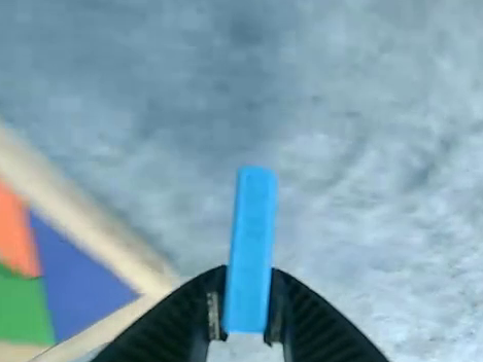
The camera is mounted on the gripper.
Operator: Please, the length of the light-blue pc near (x=251, y=211)? Give it in inches.
Robot: 1.5 inches.
Operator: Along the viewing direction, how far away is the light-blue pc near (x=251, y=211)? Give it in inches.
Robot: 4.2 inches.
